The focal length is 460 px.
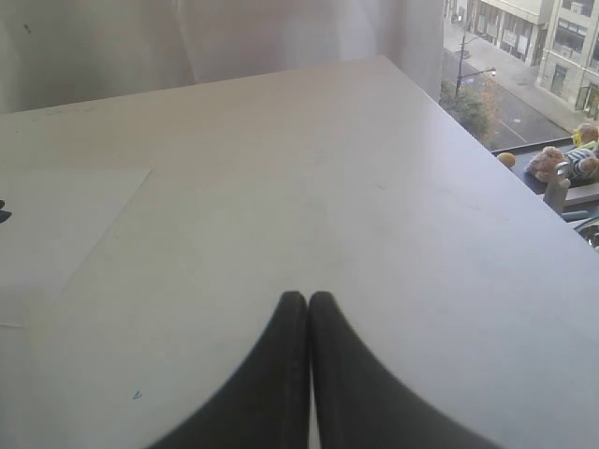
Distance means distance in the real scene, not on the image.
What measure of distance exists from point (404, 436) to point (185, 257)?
13.22 inches

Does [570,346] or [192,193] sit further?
[192,193]

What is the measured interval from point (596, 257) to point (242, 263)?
26.2 centimetres

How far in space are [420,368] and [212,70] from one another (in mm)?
628

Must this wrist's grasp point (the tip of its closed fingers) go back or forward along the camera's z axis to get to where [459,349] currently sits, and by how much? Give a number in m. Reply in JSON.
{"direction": "forward", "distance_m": 0.166}

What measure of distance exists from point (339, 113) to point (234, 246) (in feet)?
0.86

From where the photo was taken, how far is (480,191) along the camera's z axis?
415 mm

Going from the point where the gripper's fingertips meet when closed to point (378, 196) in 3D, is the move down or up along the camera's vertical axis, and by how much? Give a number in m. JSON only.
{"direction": "up", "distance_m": 0.041}

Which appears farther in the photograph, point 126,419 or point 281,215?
point 281,215

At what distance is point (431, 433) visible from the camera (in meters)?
0.06

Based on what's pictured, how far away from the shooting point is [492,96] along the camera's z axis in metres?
2.32

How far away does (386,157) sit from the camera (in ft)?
1.56

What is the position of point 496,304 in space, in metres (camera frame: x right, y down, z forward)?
(0.133, 0.067, 0.311)

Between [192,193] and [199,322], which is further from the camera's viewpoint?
[192,193]

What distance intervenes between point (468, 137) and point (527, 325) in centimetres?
25.1

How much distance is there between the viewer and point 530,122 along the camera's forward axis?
2162 millimetres

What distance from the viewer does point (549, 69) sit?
2157 millimetres

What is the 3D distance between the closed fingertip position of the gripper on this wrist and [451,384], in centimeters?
18.5

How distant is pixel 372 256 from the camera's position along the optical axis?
360 mm

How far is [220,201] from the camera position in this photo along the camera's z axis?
44.0 centimetres

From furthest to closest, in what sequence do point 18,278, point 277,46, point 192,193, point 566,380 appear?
point 277,46 > point 192,193 > point 18,278 > point 566,380

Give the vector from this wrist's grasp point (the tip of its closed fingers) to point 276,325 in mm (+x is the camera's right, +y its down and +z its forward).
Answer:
(-6, -8, -22)

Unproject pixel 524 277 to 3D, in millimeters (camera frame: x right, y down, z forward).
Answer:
(160, 51, 329)

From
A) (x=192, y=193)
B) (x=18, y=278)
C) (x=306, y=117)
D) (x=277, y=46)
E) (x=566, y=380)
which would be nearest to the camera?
(x=566, y=380)

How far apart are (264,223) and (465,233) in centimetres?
16.8

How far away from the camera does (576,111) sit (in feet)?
6.87

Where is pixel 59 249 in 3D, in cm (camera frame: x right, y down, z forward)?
(-20.7, 3.8, 40.3)
